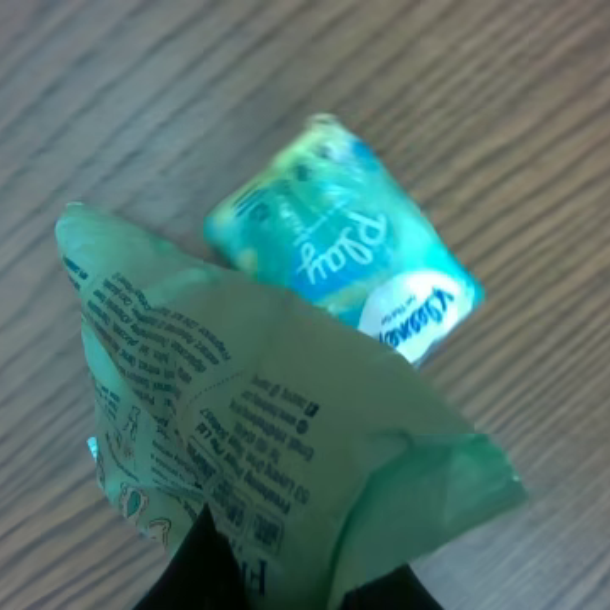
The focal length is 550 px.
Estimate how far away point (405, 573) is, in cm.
6.2
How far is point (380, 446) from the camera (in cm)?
6.9
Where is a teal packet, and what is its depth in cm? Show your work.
Position in the image: (321, 229)
Opposite edges: (266, 170), (433, 346)
Size in the image = √((433 − 266)² + (346 − 170)²) = 243 px
Real size ≈ 7.3 cm
Depth = focal length × real size ÷ size in the image = 550 × 7.3 ÷ 243 = 16.5 cm
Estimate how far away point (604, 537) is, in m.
0.21
